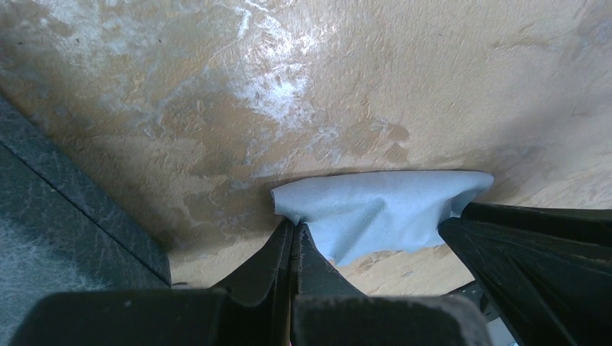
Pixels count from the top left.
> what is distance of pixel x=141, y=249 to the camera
Estimated at 10.9 cm.
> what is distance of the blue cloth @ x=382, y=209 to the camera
Estimated at 15.2 cm.
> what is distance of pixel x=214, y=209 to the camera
Estimated at 12.8 cm.
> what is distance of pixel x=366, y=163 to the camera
Estimated at 14.3 cm.
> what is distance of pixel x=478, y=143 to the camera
Estimated at 16.5 cm.
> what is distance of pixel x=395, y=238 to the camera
Estimated at 17.6 cm.
